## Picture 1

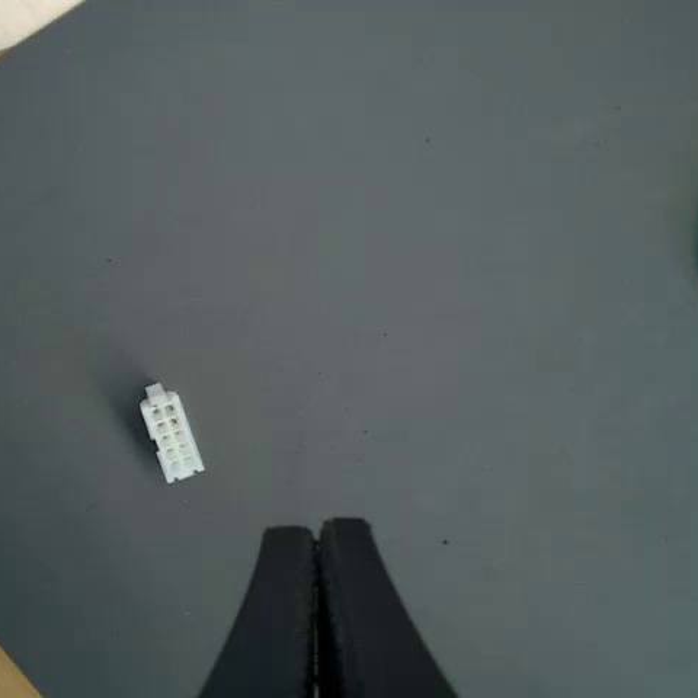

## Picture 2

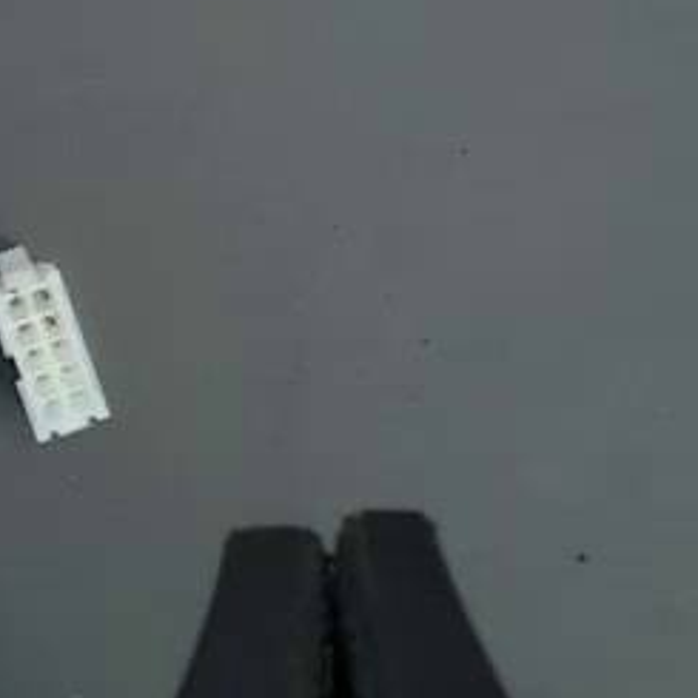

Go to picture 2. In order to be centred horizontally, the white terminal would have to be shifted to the right.
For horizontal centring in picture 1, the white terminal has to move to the right.
